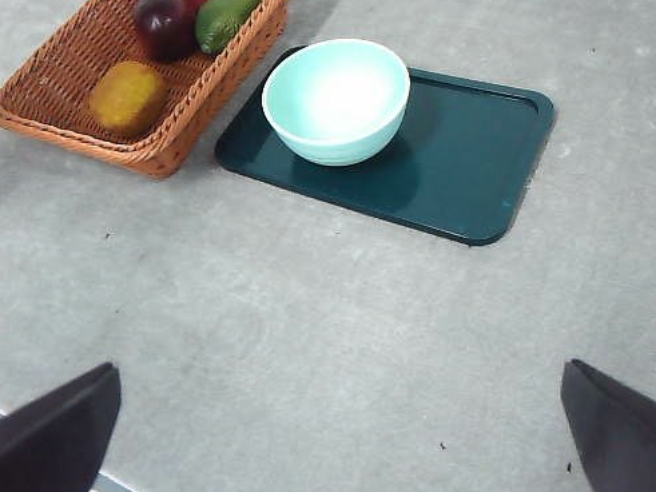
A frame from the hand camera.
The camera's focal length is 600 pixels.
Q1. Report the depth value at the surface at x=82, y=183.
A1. The depth is 55.0 cm.

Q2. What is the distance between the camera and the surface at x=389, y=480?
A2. 36.8 cm from the camera.

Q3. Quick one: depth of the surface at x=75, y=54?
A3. Close to 59.0 cm.

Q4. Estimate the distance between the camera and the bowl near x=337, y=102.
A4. Close to 52.6 cm.

